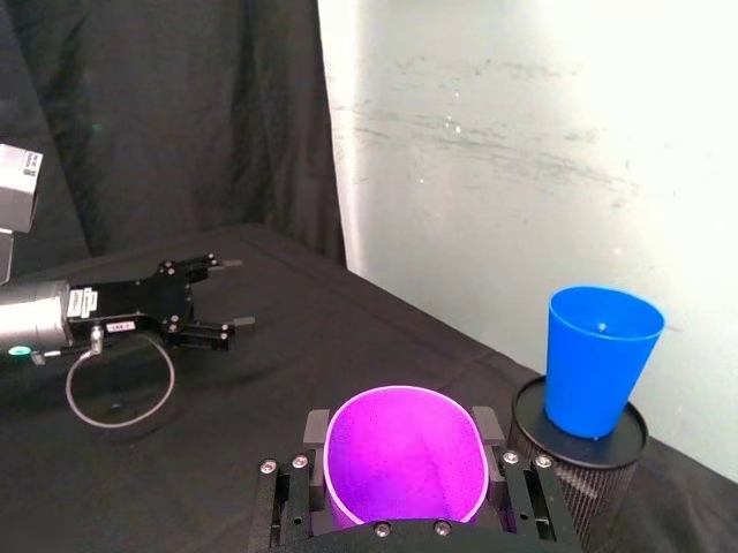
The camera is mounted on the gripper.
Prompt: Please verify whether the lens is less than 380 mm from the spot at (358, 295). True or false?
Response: False

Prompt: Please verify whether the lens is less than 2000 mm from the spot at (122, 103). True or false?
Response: True

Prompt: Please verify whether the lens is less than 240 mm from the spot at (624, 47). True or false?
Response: False

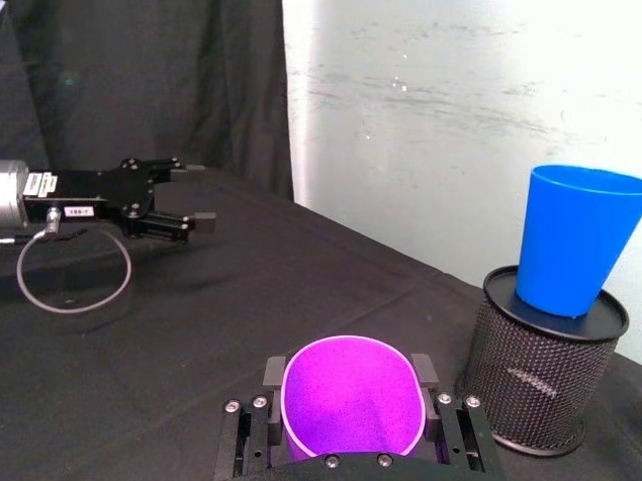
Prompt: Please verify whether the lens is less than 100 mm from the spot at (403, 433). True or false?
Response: False

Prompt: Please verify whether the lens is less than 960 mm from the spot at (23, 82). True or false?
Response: True

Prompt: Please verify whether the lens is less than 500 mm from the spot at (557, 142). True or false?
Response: False

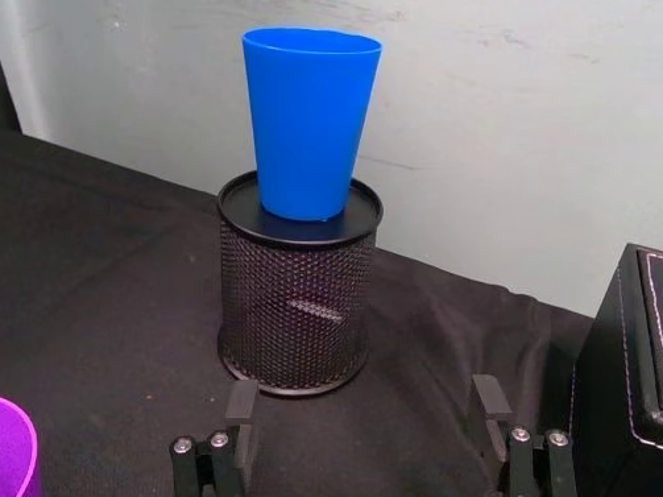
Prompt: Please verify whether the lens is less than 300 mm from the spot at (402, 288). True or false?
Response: False

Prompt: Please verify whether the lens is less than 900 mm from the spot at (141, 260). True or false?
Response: True

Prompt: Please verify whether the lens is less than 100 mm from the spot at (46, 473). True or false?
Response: False

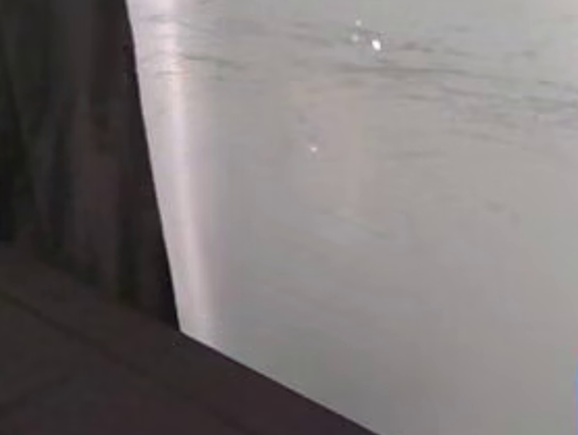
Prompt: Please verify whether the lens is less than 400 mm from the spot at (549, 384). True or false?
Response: False

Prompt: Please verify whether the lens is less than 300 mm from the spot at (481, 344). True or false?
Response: False

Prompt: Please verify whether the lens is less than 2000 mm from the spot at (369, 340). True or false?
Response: True

